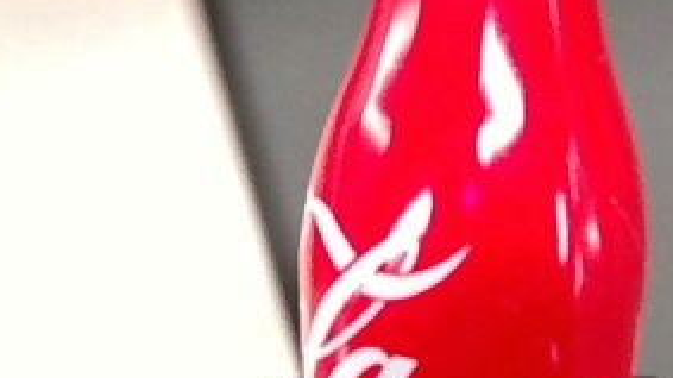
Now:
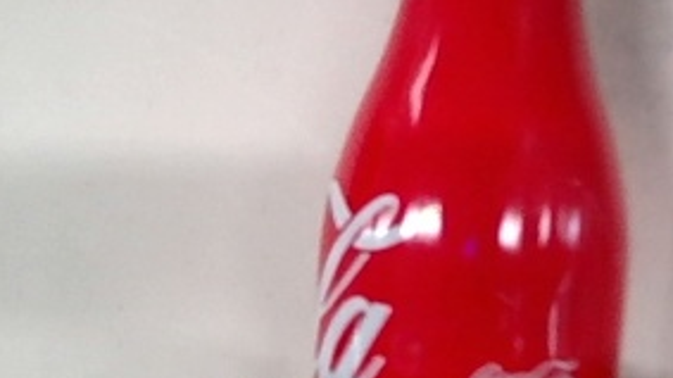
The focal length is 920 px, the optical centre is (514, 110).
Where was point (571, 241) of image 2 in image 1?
moved
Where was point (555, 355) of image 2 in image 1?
moved
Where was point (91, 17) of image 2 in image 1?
out of view
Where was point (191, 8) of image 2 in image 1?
out of view
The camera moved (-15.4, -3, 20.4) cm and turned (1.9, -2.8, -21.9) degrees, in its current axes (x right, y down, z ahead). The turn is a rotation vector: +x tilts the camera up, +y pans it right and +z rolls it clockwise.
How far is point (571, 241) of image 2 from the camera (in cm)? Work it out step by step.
In image 1: it moved, so can't triangulate
Depth ≈ 14.8 cm
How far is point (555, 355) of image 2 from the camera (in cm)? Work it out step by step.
In image 1: it moved, so can't triangulate
Depth ≈ 14.6 cm
